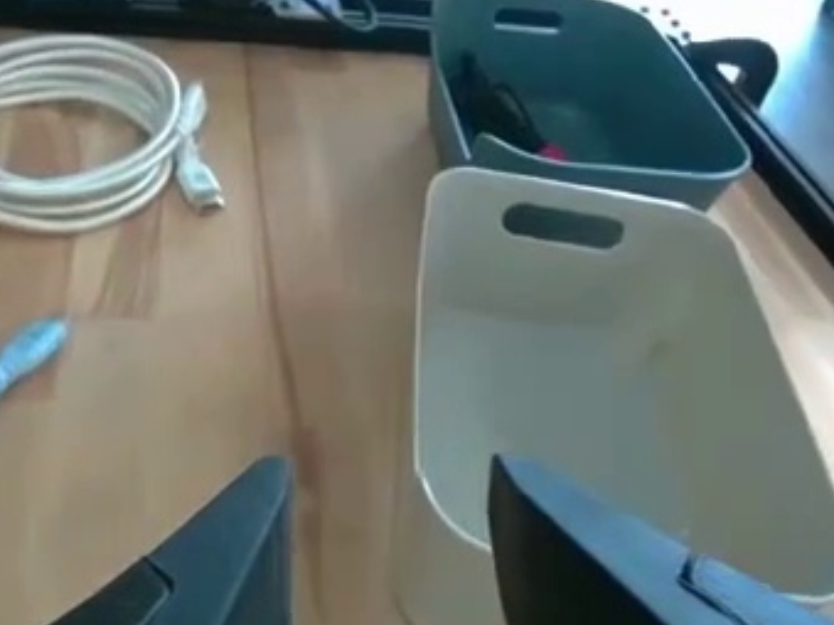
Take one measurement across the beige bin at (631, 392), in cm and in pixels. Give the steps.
Physical span ≈ 15.0 cm
Edges: (412, 424), (784, 363)
Span in pixels = √((784 − 412)² + (424 − 363)²) = 377 px
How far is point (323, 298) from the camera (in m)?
0.409
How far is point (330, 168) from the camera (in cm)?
48.9
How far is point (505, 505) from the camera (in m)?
0.104
